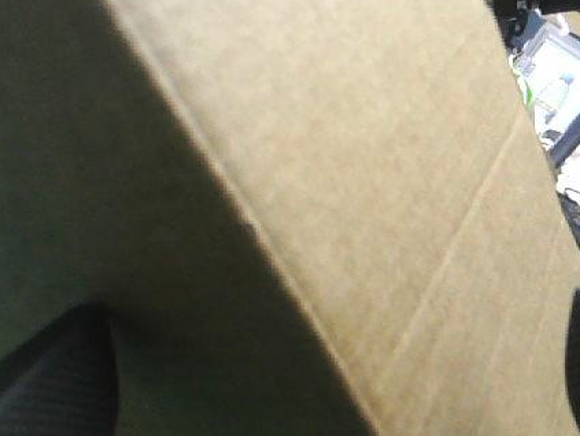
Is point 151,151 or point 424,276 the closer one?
point 151,151

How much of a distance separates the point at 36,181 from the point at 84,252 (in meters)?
0.014

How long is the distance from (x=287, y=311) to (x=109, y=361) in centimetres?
3.6

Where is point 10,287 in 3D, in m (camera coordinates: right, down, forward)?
(-0.052, 0.013, 0.133)

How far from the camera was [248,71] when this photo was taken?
0.331ft

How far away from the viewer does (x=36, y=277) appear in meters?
0.126

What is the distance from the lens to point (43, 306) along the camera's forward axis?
0.429 ft

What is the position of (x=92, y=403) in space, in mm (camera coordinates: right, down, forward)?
(-31, 29, 112)

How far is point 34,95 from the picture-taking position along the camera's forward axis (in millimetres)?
99

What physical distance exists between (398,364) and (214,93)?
0.056 m

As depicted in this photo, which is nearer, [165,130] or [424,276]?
[165,130]

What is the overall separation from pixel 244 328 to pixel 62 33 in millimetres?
50

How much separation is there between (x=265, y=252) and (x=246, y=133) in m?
0.017

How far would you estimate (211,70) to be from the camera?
3.72 inches

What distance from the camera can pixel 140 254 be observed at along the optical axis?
0.108 m

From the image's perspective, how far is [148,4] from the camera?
3.47 inches

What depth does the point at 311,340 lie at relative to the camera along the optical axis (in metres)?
0.102

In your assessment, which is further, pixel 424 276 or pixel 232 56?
pixel 424 276

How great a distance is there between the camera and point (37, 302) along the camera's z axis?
5.16 inches

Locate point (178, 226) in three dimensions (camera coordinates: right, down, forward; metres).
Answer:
(-0.016, 0.001, 0.100)
